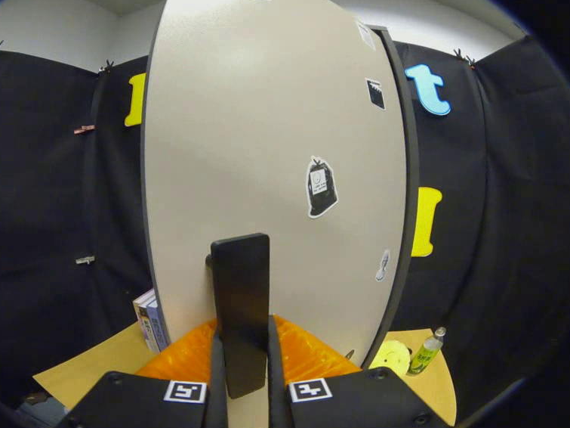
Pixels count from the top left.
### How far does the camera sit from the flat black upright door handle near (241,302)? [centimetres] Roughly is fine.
approx. 11 cm

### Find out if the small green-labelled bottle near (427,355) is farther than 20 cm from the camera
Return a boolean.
true

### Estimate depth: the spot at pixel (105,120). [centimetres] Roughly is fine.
approx. 80 cm

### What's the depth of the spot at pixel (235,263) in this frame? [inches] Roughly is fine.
approx. 4 in

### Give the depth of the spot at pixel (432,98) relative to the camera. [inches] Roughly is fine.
approx. 28 in

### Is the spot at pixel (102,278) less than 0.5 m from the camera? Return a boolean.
false

